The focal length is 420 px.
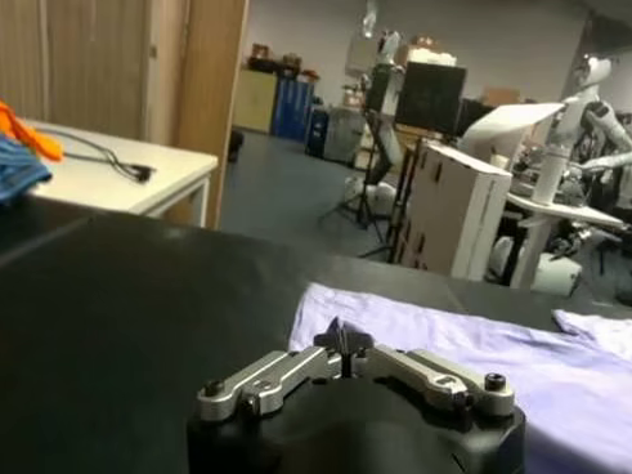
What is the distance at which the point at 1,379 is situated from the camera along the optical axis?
0.989 ft

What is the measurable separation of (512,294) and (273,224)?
8.831 feet

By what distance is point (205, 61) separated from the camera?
2077 millimetres

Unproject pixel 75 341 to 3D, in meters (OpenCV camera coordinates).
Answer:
(-0.199, 0.087, 0.352)

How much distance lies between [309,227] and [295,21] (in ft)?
16.065

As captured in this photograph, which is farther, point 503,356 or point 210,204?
point 210,204

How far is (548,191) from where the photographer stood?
1.362m

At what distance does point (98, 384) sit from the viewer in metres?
0.314

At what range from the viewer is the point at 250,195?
384.1 cm

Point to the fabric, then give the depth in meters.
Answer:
(530, 375), 0.404 meters

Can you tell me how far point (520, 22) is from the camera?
6148 millimetres

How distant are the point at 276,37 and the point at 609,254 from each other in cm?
575.1

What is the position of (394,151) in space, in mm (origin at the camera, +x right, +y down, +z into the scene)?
(695, -755, 3721)

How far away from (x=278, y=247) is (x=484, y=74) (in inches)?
271.54

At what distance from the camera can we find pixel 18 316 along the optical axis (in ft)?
1.216

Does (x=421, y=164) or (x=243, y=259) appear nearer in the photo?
(x=243, y=259)

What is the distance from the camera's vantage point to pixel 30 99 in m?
1.894
